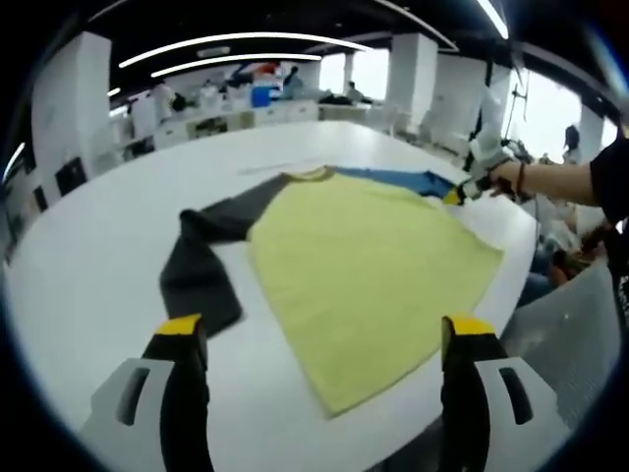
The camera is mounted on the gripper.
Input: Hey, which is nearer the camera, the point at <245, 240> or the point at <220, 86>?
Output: the point at <245, 240>
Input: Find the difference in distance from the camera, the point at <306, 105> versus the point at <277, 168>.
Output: 167 cm
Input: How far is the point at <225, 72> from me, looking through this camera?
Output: 427 cm
